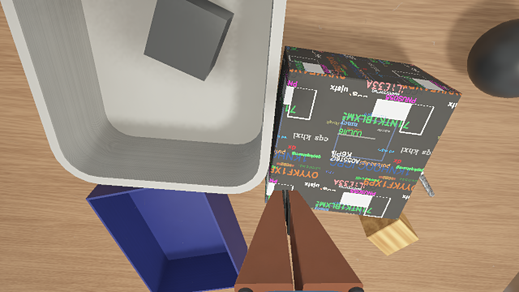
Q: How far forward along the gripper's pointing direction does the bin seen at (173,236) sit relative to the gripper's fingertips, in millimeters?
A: About 135 millimeters
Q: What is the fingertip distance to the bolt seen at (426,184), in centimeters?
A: About 21.2 centimeters
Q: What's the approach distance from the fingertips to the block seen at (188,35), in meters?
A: About 0.080 meters
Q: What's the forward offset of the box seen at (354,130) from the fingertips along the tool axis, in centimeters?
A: About 5.4 centimeters
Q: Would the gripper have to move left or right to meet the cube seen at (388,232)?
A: Right
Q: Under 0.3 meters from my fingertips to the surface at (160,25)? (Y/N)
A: Y
